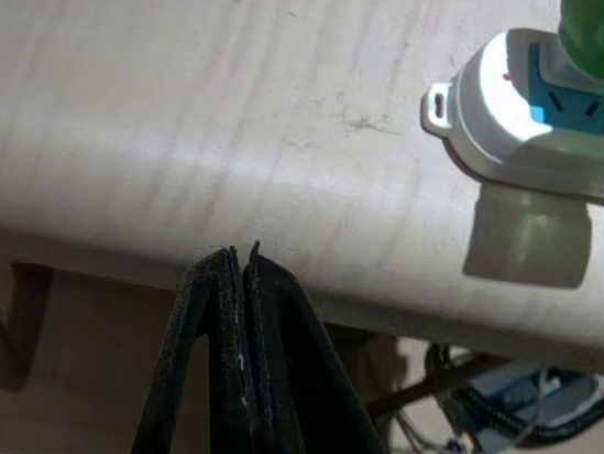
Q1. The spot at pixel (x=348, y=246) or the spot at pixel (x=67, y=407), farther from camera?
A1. The spot at pixel (x=67, y=407).

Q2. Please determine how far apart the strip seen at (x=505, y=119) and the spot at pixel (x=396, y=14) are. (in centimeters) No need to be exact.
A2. 7 centimeters.

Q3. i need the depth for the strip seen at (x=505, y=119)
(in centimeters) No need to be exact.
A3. 28 centimeters.

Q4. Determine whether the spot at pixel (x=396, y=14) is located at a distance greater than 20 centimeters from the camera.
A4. Yes.

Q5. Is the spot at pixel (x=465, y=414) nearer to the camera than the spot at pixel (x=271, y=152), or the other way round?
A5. The spot at pixel (x=271, y=152).

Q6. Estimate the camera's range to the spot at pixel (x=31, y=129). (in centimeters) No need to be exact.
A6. 26 centimeters.

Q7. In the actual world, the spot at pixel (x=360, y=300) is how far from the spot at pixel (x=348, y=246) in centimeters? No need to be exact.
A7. 3 centimeters.

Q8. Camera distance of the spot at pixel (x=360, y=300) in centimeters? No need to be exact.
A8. 30 centimeters.

